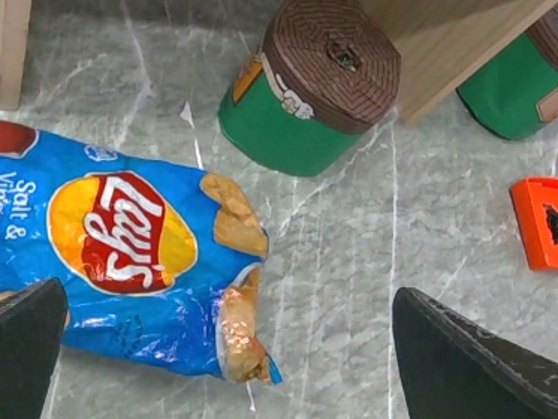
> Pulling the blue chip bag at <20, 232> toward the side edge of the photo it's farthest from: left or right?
right
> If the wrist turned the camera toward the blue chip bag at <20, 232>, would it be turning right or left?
left
